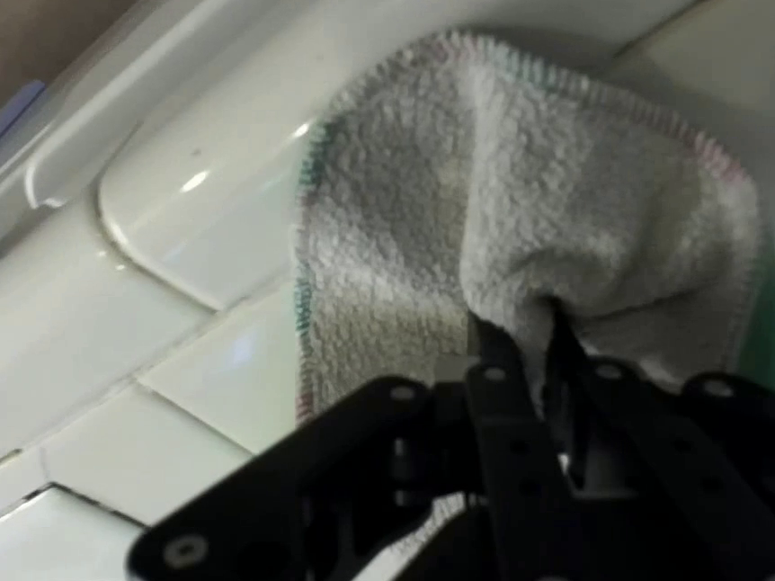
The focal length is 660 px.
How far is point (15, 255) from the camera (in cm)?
16.8
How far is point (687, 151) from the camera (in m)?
0.136
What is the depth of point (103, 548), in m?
0.242
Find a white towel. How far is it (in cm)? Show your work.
Pixel: (490, 208)
Edges: (296, 234), (756, 188)
Size in pixels = sqrt((756 - 296)^2 + (234 - 188)^2) = 462 px
Physical size ≈ 9.9 cm
Distance = focal length * physical size / size in pixels = 660 * 9.9 / 462 = 14.1 cm
